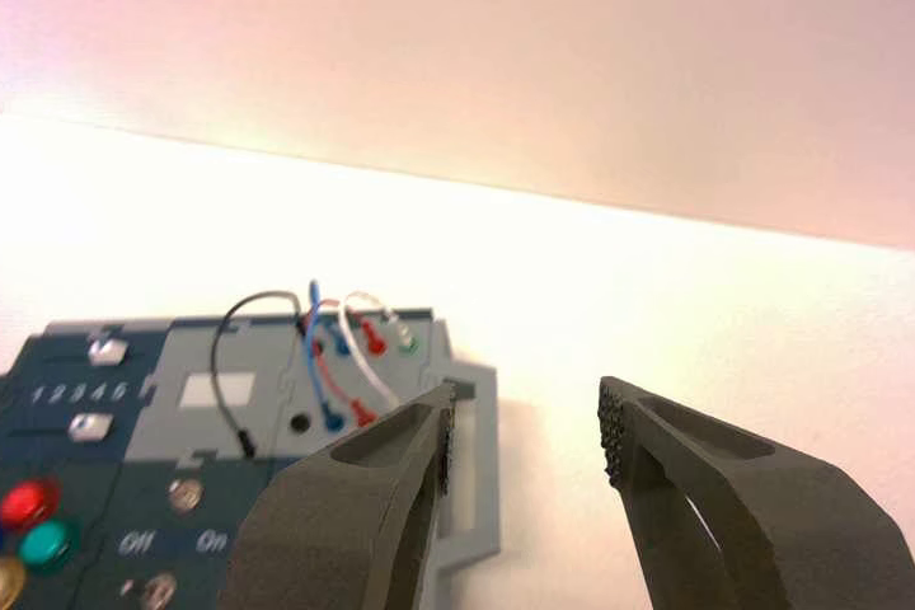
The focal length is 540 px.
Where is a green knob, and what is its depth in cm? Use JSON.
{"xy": [50, 539], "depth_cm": 31.6}
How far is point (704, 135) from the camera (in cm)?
46.3
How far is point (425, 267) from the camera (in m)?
0.52
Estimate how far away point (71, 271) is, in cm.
52.9
